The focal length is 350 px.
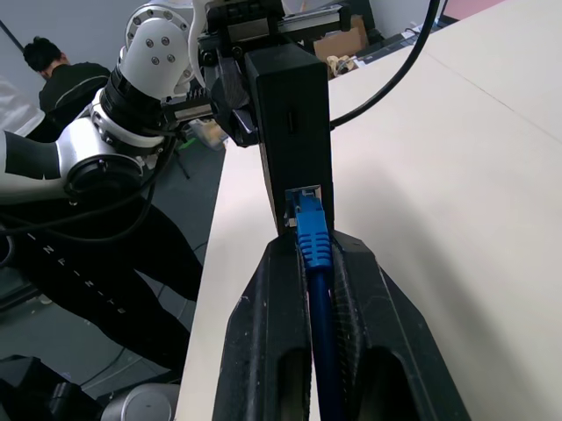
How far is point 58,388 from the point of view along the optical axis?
0.41m

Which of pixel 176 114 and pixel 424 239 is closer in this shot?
pixel 176 114

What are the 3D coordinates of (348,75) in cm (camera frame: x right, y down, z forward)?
(14.3, -27.5, 69.1)

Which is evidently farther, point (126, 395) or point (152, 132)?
point (126, 395)

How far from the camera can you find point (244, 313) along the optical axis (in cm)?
6.6

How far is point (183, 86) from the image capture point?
252 mm

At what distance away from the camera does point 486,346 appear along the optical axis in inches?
8.39

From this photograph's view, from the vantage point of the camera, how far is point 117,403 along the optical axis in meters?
0.43

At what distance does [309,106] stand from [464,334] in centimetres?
20.3

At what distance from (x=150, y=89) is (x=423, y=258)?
25.2 cm

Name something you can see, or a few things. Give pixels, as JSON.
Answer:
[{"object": "blue Ethernet cable", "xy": [312, 235]}]

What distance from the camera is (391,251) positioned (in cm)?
30.1

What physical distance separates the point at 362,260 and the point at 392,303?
12mm

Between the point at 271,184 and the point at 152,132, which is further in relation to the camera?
the point at 152,132

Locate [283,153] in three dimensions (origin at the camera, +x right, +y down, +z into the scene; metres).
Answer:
(0.002, -0.017, 0.104)

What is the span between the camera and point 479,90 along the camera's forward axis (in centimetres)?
43.5

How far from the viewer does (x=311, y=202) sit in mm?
101

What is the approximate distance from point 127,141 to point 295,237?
0.24m
